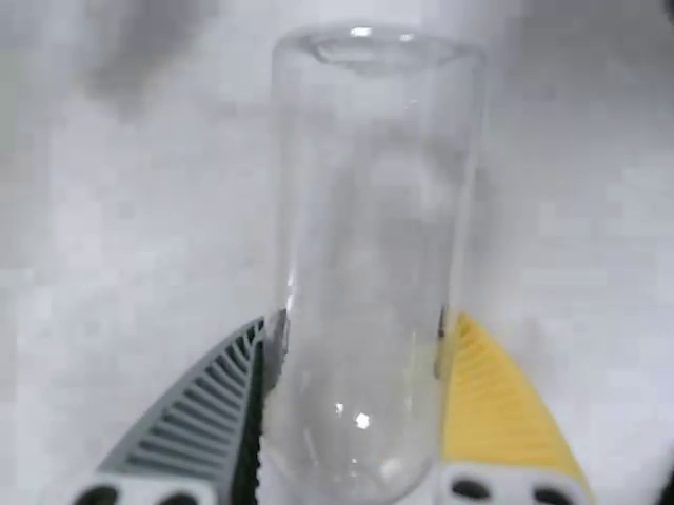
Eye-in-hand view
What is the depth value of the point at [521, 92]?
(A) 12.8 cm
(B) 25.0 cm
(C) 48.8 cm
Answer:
(A)
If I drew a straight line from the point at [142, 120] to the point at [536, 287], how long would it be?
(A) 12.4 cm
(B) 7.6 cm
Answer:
(A)
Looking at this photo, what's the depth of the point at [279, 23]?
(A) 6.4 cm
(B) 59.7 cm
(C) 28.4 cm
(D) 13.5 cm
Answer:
(D)
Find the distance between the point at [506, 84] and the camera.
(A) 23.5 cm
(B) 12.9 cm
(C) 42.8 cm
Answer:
(B)
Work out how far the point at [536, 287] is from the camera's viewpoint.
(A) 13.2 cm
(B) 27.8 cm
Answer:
(A)
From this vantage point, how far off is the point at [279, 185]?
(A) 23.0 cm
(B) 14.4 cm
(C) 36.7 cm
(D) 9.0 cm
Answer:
(B)
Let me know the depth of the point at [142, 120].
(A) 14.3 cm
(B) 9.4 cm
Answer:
(A)
